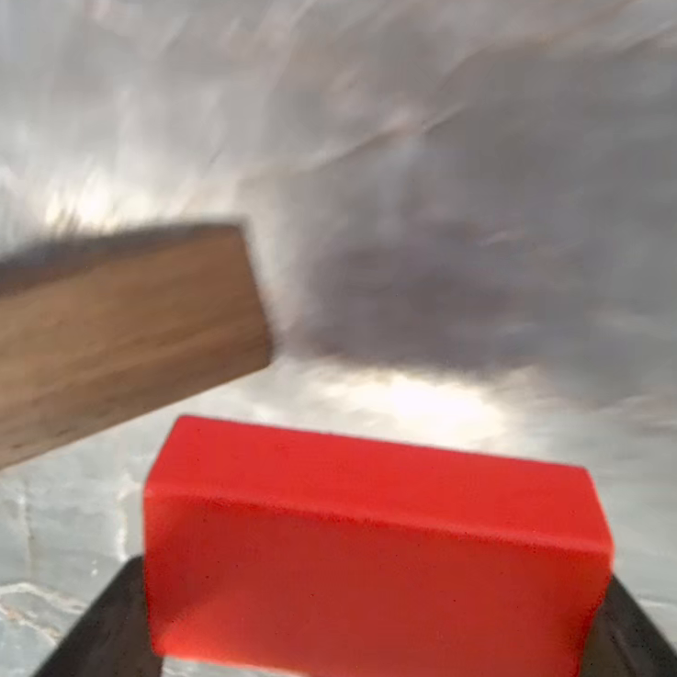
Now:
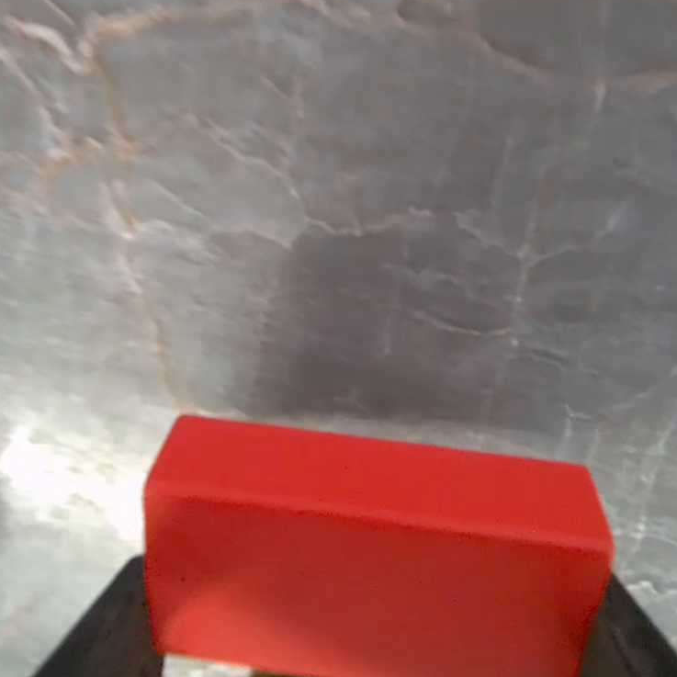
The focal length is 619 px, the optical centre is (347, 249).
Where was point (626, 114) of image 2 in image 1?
out of view
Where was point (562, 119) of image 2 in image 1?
out of view
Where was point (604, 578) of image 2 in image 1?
on the gripper
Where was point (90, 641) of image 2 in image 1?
on the gripper
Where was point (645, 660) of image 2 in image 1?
on the gripper
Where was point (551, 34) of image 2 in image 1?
out of view
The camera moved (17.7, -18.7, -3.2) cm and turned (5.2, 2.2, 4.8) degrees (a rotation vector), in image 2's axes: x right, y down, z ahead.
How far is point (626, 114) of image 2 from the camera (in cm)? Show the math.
Same point in image 1: out of view, so can't triangulate
Estimated depth ≈ 10.6 cm
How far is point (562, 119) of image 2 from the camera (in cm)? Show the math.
Same point in image 1: out of view, so can't triangulate
Estimated depth ≈ 10.6 cm
